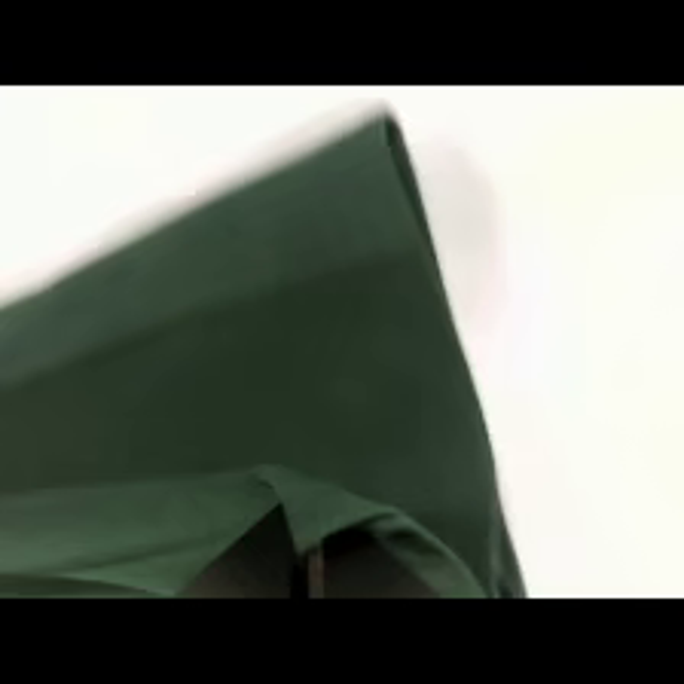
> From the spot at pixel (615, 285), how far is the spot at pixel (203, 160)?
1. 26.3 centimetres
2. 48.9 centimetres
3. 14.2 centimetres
3
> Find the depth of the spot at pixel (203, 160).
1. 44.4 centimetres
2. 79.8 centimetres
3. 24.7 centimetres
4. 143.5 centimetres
3
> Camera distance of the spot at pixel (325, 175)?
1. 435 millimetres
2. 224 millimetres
2
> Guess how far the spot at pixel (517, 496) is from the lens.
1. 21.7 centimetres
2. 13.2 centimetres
1
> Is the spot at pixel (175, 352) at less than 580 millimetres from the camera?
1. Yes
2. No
1
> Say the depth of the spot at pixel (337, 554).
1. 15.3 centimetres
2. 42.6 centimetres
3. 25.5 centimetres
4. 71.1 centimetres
1
